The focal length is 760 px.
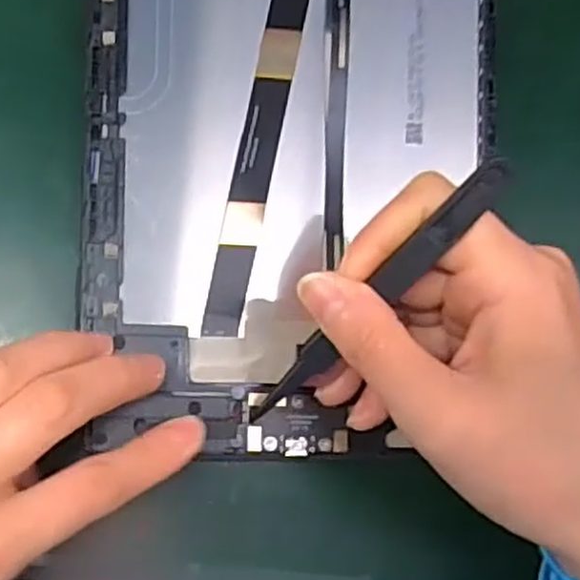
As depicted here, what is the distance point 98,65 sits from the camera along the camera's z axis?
273 mm

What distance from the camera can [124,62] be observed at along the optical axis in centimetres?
27.6

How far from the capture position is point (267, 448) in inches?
10.46

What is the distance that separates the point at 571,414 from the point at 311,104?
14.3 centimetres

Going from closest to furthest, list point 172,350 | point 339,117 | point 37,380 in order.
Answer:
point 37,380 < point 172,350 < point 339,117

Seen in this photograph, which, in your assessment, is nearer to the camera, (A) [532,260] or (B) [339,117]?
(A) [532,260]

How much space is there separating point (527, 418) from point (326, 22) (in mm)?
164

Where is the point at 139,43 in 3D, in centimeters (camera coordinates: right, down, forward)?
(-5.4, -8.7, 27.9)

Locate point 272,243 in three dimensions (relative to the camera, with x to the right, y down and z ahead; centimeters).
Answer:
(-0.7, -1.6, 28.1)

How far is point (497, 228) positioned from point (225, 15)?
0.432 feet

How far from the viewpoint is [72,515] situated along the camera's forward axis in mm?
218

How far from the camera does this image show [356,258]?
9.30 inches

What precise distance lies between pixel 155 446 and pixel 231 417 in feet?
0.104

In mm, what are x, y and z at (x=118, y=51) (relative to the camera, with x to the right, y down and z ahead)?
(-61, -83, 276)

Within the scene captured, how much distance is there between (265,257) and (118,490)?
101 mm

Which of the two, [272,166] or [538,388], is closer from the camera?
[538,388]

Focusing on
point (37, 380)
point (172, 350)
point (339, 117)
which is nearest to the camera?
point (37, 380)

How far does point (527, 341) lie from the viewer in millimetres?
216

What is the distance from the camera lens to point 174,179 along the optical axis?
0.274 meters

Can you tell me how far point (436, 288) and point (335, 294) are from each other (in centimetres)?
3.4

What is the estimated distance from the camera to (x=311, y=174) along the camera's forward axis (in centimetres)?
28.8

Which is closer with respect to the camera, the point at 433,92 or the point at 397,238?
the point at 397,238

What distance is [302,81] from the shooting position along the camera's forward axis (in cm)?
29.2
